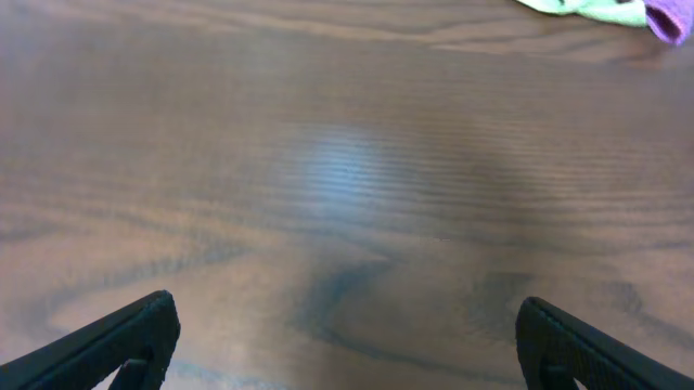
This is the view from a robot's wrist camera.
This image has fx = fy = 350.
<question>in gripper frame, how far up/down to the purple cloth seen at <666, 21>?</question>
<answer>Up: 8.1 cm.</answer>
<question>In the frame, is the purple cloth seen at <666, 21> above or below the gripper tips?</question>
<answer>Above.</answer>
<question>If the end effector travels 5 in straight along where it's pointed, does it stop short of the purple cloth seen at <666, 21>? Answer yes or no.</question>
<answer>Yes.</answer>
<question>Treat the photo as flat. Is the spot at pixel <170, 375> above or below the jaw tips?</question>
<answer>Below.</answer>
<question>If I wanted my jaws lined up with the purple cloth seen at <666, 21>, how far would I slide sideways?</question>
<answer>Right: 26.2 cm.</answer>
